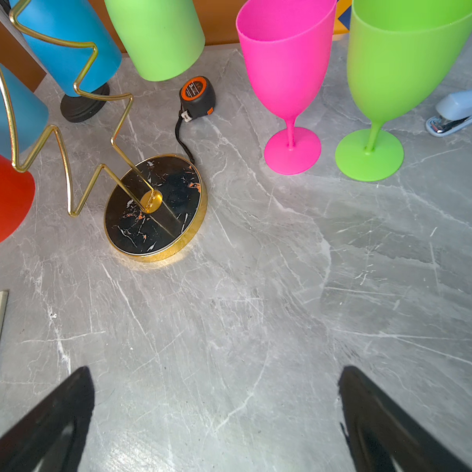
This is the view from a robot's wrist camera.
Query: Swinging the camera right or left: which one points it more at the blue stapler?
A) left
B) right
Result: B
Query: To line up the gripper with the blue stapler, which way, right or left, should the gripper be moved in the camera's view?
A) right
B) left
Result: A
